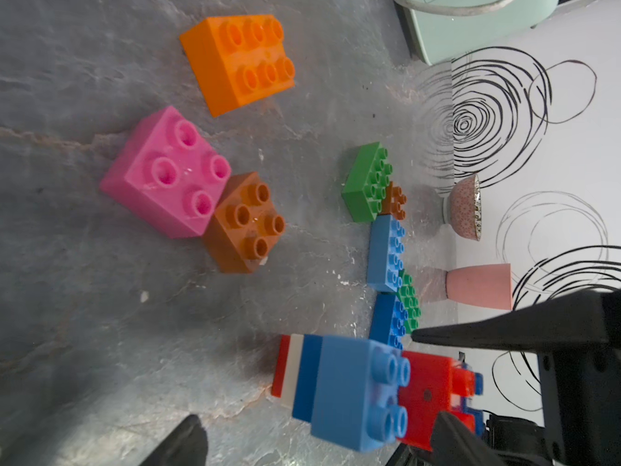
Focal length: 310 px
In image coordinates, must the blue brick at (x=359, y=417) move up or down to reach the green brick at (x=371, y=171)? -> up
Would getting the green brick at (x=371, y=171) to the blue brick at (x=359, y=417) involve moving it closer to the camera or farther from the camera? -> closer
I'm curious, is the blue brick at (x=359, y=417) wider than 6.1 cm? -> no
